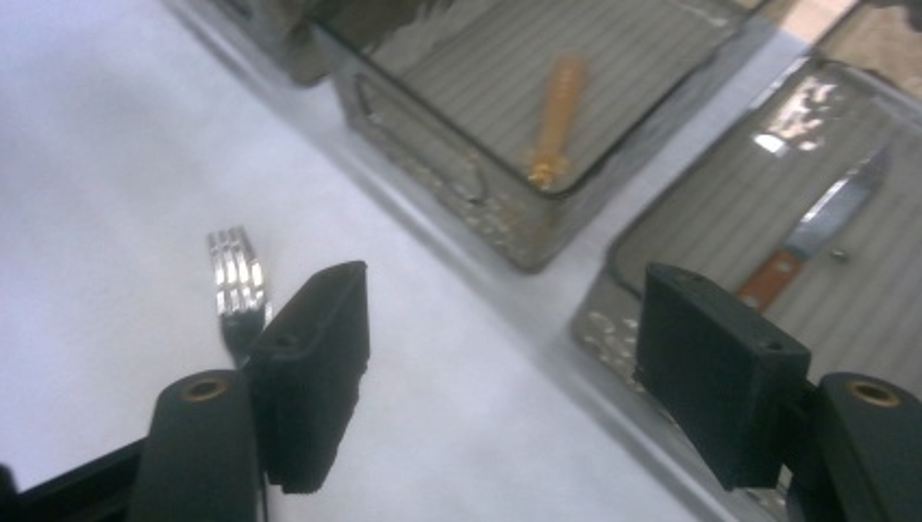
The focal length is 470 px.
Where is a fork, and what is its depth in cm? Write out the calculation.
Pixel: (244, 309)
Edge pixels: (216, 300), (263, 292)
Span in the image = √((263 - 216)² + (300 - 292)²) = 48 px
Physical span ≈ 2.4 cm
Distance from the camera = focal length × physical span / span in the image = 470 × 2.4 / 48 = 23.5 cm
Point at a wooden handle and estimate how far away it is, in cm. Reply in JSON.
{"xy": [779, 268], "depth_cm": 23.0}
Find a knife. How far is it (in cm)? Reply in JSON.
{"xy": [853, 190], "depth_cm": 25.8}
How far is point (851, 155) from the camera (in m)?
0.267
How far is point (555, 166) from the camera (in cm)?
26.4
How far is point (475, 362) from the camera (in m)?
0.223
